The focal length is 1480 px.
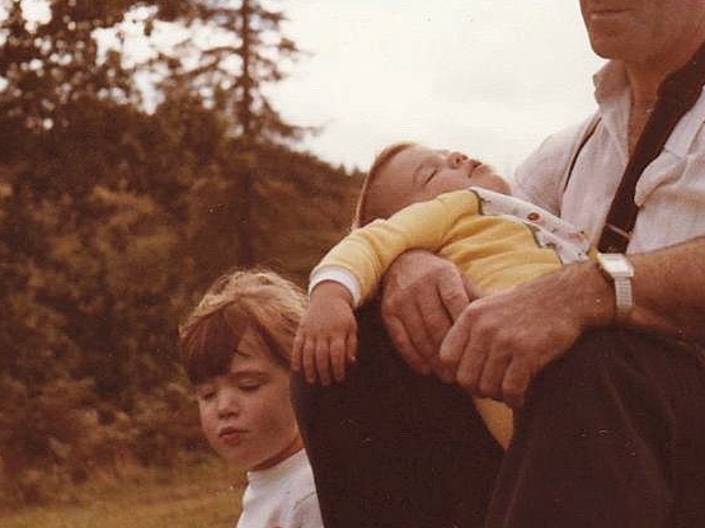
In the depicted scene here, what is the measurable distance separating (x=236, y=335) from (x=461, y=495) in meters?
0.72

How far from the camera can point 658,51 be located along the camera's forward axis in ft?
10.9

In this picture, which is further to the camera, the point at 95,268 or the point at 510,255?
the point at 95,268

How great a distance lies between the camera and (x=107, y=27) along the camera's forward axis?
18.0 metres

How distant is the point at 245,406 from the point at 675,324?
1288mm

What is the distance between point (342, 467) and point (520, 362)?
76cm

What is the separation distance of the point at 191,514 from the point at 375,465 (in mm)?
8764

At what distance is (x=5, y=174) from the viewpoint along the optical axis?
17.9 meters

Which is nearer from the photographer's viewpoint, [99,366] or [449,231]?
[449,231]

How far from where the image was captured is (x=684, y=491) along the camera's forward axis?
2.44 m

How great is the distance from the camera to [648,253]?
262 cm

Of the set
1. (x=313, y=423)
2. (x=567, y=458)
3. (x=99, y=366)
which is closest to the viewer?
(x=567, y=458)

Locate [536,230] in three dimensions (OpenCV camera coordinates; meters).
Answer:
(0.40, -0.07, 3.16)

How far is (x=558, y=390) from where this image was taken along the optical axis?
2.35 metres

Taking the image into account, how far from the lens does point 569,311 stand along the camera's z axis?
96.9 inches

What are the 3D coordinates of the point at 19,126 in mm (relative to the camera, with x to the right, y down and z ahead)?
(-3954, -1644, 17811)

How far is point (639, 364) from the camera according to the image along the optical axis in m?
2.40

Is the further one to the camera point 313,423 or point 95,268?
point 95,268

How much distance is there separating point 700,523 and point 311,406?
88 centimetres

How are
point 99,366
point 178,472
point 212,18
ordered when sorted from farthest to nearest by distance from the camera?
point 212,18 > point 99,366 > point 178,472

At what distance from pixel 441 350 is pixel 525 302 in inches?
7.3

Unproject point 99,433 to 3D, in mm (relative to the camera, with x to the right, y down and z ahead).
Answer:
(-2562, 1720, 15269)

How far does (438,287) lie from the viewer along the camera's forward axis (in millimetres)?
2871
